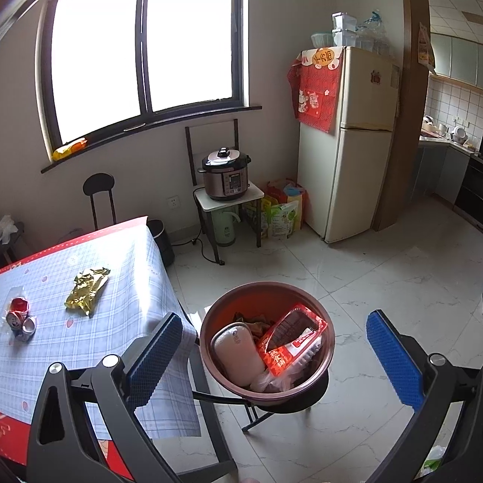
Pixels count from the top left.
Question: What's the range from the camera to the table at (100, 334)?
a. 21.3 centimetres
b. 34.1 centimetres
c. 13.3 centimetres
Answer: b. 34.1 centimetres

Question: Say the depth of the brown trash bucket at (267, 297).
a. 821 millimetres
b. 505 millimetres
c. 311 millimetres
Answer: b. 505 millimetres

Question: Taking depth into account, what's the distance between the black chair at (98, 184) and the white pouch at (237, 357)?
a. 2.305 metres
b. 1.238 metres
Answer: b. 1.238 metres

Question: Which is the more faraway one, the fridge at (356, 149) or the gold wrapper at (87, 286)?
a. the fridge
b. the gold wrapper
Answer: a. the fridge

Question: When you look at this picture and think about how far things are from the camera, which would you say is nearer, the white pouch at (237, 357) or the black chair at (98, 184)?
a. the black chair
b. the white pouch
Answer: b. the white pouch

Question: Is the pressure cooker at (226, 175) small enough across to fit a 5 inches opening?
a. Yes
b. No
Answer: b. No

